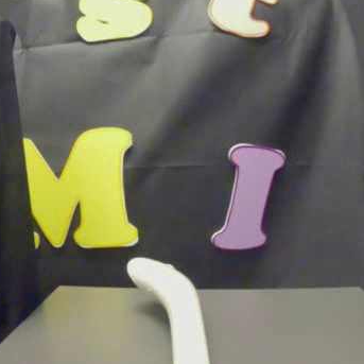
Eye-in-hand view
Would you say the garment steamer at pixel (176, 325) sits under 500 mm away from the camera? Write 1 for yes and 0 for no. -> 1
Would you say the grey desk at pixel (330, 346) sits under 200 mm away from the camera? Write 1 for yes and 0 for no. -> 0
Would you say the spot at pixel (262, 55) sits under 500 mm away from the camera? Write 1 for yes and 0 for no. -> 0
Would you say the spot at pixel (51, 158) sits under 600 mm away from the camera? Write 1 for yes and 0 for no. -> 0
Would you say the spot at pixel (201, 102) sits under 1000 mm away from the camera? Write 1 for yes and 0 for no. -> 1
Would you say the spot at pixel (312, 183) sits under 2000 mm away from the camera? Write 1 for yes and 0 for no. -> 1
